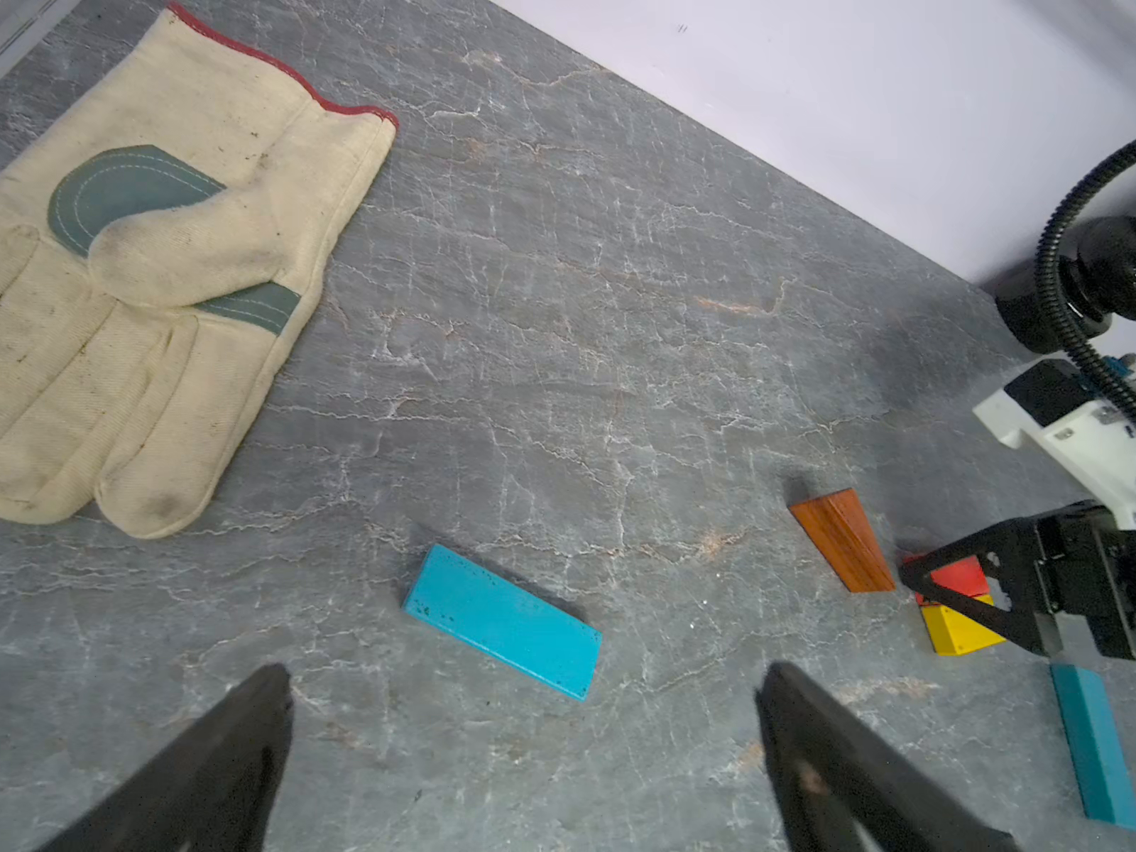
<question>Which is further into the scene, the yellow brick at (958, 634) or the beige work glove at (77, 383)?</question>
<answer>yellow brick</answer>
<question>What's your best estimate of how long the teal bar at (461, 598) is, in cm? Digits only.</question>
<answer>9.0</answer>
<question>How far off is the teal bar at (461, 598) from whoever took this picture, in cm? Digits only.</question>
<answer>21.0</answer>
